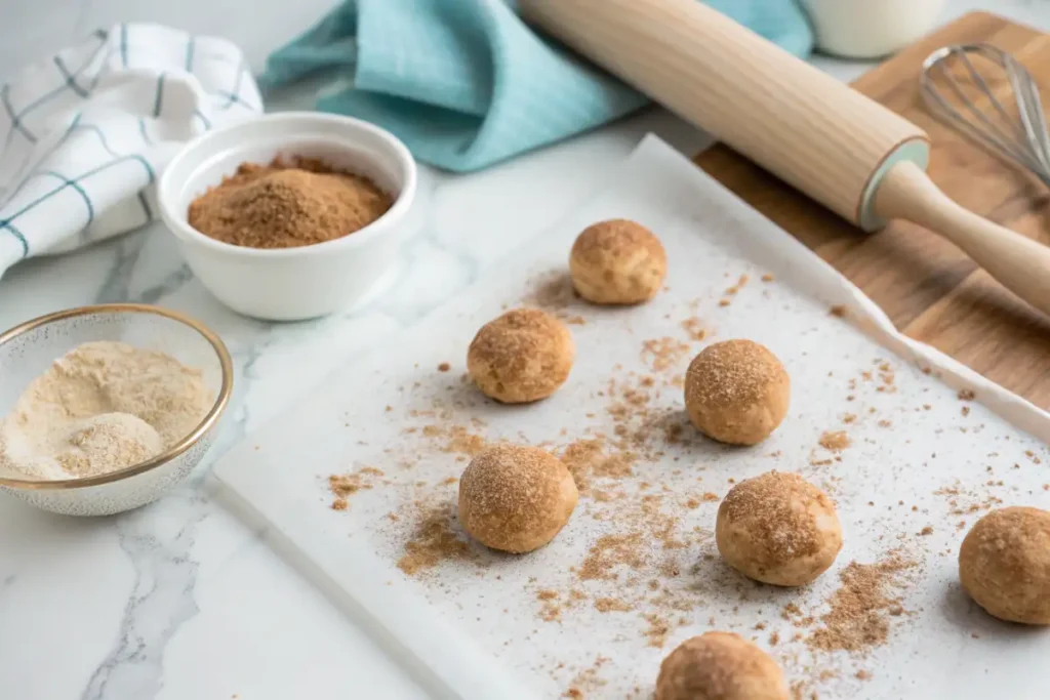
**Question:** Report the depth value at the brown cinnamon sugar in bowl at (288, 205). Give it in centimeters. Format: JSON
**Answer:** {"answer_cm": 59.2}

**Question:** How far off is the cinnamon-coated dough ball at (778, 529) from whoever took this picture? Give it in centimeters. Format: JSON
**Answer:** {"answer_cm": 50.2}

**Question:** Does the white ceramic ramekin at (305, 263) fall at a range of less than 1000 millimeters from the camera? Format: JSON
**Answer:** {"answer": true}

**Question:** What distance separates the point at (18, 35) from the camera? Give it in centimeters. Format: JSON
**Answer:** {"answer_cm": 78.3}

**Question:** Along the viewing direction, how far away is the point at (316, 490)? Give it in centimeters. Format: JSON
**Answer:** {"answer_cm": 54.4}

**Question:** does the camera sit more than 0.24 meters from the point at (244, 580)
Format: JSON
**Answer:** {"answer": true}

